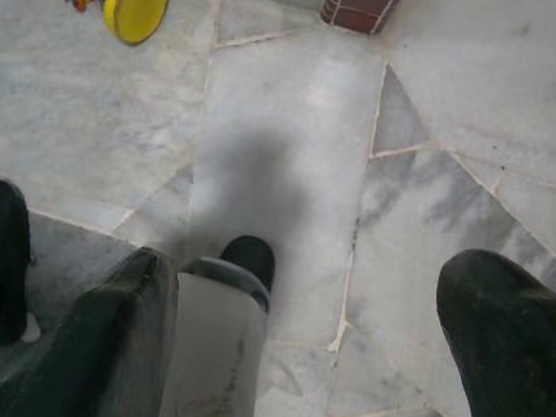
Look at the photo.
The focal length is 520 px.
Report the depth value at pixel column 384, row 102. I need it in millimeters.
It's about 654 millimetres away.
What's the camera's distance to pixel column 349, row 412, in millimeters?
Depth: 644 millimetres.
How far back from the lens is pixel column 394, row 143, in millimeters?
Maybe 654 millimetres.
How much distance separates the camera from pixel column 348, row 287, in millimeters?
The camera is 648 millimetres from pixel column 348, row 287.
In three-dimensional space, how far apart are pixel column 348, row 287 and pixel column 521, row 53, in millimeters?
It's about 354 millimetres.
